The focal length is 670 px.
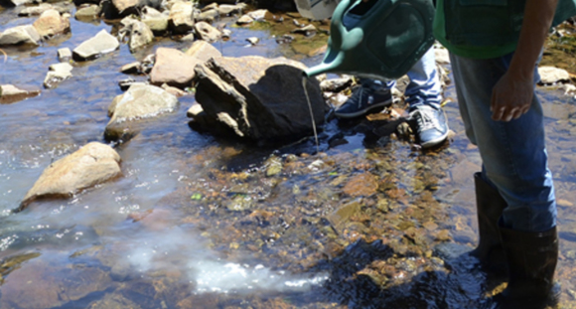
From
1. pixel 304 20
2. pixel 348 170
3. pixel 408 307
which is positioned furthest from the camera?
pixel 304 20

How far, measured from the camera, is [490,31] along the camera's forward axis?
2.14m

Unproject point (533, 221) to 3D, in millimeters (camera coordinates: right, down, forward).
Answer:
(879, 239, 2401)

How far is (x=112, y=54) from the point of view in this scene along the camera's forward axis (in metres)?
6.84

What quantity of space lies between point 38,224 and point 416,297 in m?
2.16

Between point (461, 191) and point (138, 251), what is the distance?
1722mm

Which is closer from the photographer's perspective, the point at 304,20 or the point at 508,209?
the point at 508,209

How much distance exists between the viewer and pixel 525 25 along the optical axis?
198cm

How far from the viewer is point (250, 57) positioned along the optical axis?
4.71 m

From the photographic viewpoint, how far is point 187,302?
290 centimetres

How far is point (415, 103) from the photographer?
422 centimetres

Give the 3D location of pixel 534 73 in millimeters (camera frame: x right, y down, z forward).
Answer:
(783, -258, 2141)

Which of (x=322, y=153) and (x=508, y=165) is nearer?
(x=508, y=165)

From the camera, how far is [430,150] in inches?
159

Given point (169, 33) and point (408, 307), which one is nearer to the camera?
point (408, 307)

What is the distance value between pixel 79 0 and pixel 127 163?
5188 millimetres

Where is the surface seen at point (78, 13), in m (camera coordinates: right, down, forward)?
(-2.67, -1.80, 8.51)

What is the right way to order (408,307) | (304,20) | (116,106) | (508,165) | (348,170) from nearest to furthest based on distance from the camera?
(508,165) < (408,307) < (348,170) < (116,106) < (304,20)

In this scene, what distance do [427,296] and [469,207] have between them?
2.60 ft

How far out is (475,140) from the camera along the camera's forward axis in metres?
2.54

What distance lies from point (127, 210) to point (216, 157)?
0.78 metres

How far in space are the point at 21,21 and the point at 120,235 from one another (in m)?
5.93

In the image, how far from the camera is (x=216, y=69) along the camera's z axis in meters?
4.55
